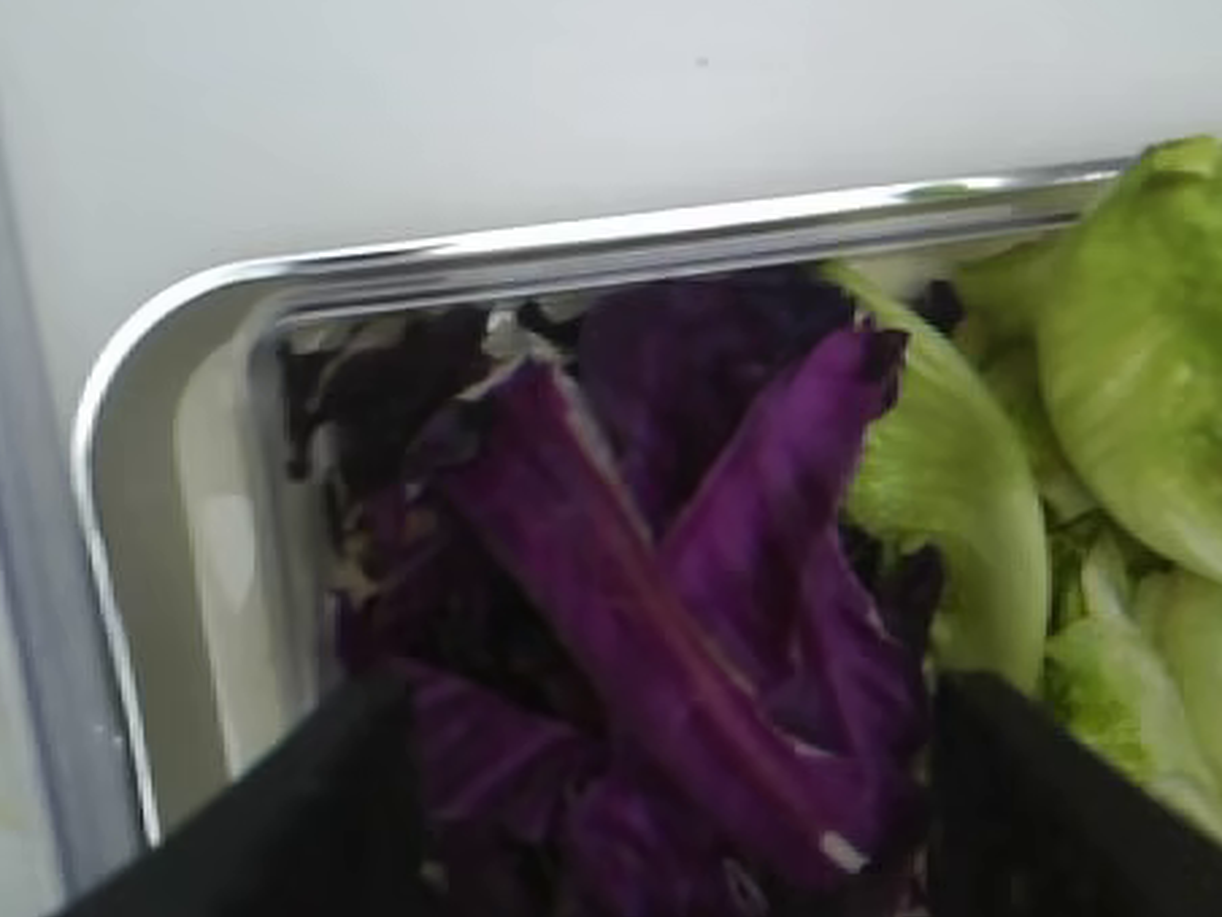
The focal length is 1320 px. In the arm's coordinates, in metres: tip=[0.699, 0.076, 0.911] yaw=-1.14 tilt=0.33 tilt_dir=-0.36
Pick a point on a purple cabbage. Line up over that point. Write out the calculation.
Purple cabbage: pixel (666, 555)
Spot straight below the gripper: (548, 586)
Gap right in the picture ~ 0.019 m
Gap up in the picture ~ 0.002 m
Picture right, in the arm's axes = (cos(yaw), sin(yaw)) = (cos(-1.14), sin(-1.14)) = (0.418, -0.909)
Picture up, in the arm's axes = (-sin(yaw), cos(yaw)) = (0.909, 0.418)
Move = gap right * picture right + gap up * picture up = 0.019 * (0.418, -0.909) + 0.002 * (0.909, 0.418) = (0.010, -0.016) m
Goal = tip + move = (0.699, 0.076) + (0.010, -0.016) = (0.709, 0.060) m
Distance to move = sqrt(0.010**2 + (-0.016)**2) = 0.019 m
Lined up before moving (within 0.02 m)? 0.019 < 0.02, so yes
